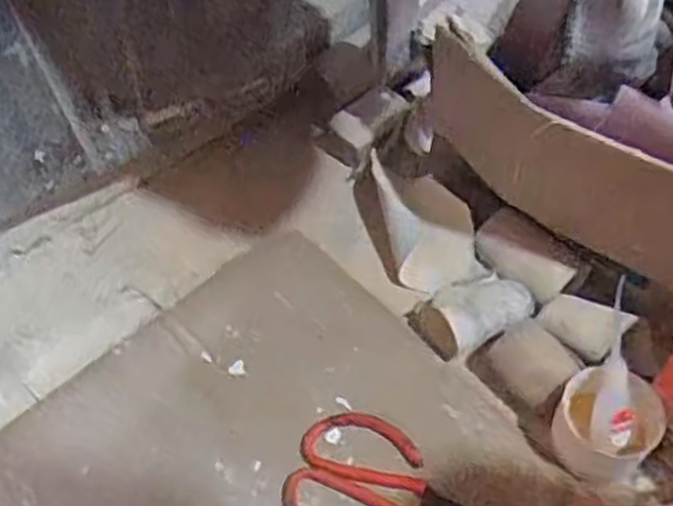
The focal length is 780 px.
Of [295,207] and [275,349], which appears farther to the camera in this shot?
[295,207]

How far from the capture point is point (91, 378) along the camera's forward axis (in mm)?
584

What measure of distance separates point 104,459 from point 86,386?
0.059 meters

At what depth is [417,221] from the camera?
0.655 meters

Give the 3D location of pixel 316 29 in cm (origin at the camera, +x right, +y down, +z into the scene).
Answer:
(-1.8, -19.7, 69.6)

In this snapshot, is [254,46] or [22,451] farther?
[254,46]

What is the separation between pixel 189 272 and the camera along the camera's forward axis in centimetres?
64.9

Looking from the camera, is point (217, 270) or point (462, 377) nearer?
point (462, 377)

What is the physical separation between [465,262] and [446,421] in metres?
0.140

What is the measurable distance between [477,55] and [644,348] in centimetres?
26.5

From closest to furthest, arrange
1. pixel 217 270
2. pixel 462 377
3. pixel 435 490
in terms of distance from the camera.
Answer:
pixel 435 490, pixel 462 377, pixel 217 270

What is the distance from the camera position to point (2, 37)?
0.495 m

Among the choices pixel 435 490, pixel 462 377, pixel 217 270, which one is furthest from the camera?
pixel 217 270

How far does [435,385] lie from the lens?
0.586 meters

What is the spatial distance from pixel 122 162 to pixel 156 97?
0.061 m

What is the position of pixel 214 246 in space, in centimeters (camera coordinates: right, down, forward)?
(-10.3, -0.6, 66.1)

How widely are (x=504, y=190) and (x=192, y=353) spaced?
0.885 feet

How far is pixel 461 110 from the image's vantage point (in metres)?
0.598

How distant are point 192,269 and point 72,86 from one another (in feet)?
0.583

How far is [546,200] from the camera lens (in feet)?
1.897

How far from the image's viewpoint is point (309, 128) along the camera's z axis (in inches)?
27.13

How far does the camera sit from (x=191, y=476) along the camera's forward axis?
54.8 cm

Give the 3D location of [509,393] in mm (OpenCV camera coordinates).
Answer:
(128, 104, 580)
